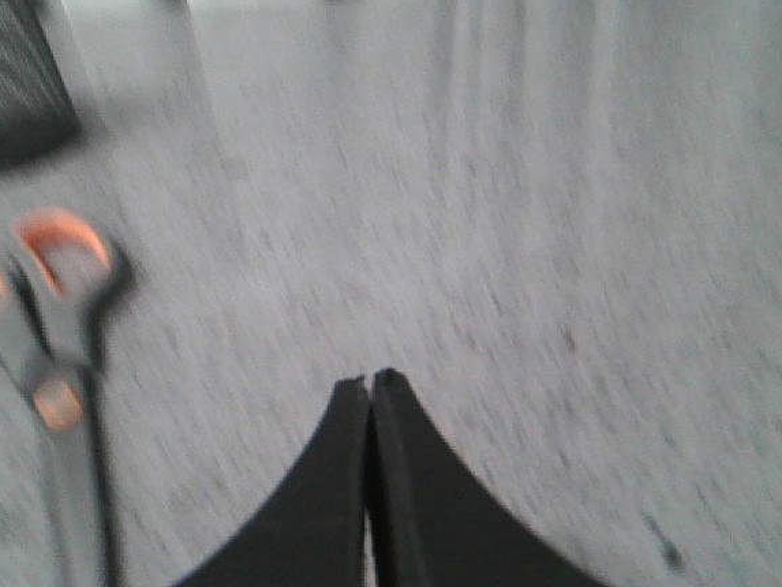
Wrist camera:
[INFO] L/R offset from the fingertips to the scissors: 11.6 cm to the left
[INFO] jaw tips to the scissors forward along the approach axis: 11.2 cm
